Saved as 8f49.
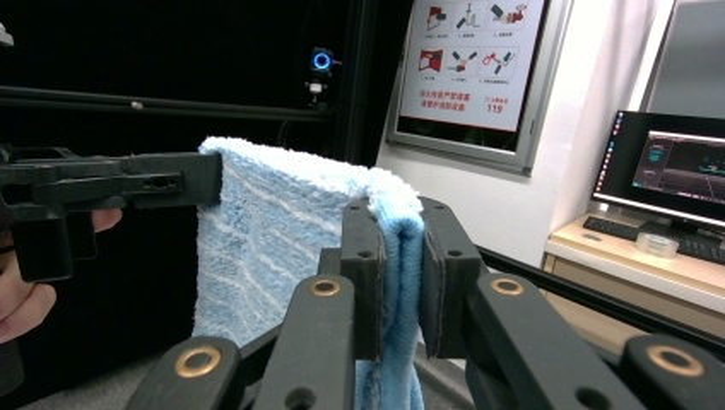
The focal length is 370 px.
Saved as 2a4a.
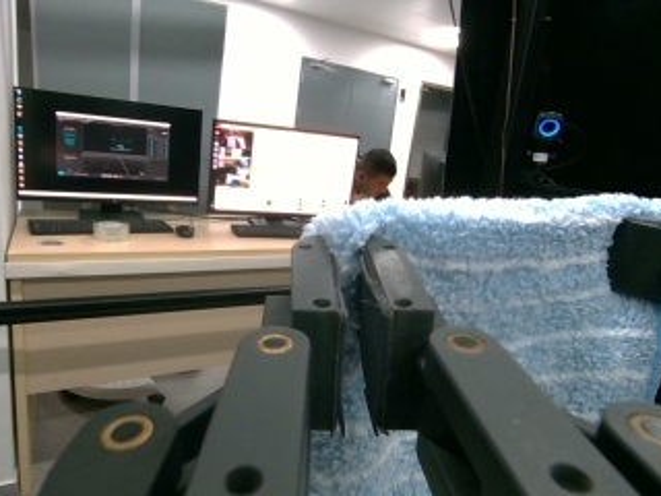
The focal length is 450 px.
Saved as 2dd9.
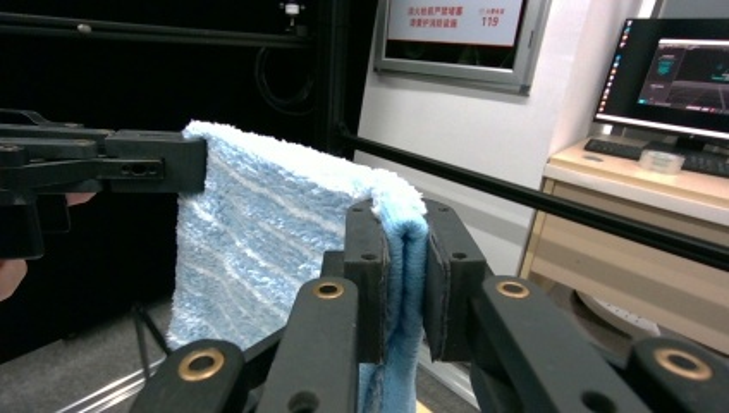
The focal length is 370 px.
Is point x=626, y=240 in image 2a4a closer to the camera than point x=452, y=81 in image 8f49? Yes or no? yes
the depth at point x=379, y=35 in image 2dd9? 1.41 m
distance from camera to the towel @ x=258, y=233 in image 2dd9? 0.16 m
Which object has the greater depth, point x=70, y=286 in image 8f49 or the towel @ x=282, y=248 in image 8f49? point x=70, y=286 in image 8f49
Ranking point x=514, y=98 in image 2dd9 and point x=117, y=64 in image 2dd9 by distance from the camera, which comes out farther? point x=514, y=98 in image 2dd9
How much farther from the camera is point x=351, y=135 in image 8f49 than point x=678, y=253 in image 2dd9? 0.62 m
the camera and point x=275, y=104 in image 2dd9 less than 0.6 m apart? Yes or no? no
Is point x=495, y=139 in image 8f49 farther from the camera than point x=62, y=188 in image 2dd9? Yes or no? yes
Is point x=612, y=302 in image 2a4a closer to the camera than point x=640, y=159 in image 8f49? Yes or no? yes
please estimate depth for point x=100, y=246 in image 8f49 1.12 m
